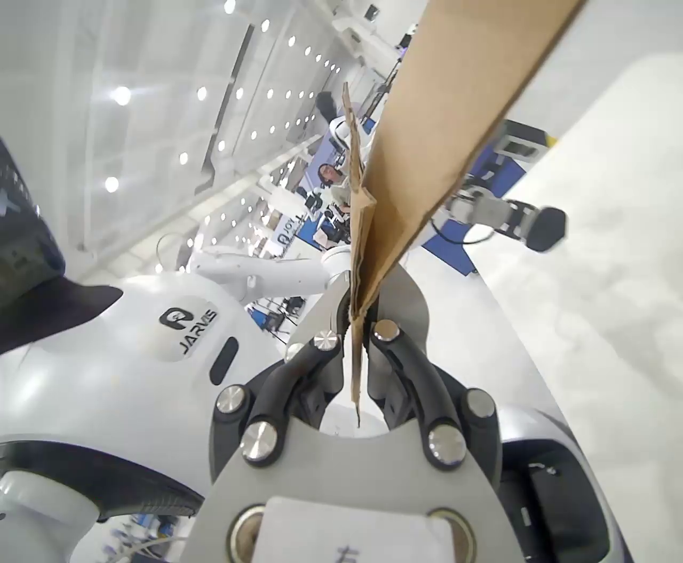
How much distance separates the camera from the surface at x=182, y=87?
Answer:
Looks like 3.73 meters.
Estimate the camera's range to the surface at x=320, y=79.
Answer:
The surface at x=320, y=79 sits about 6.46 meters away.
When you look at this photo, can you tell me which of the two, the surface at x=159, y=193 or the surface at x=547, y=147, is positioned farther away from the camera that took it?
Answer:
The surface at x=159, y=193 is the more distant one.
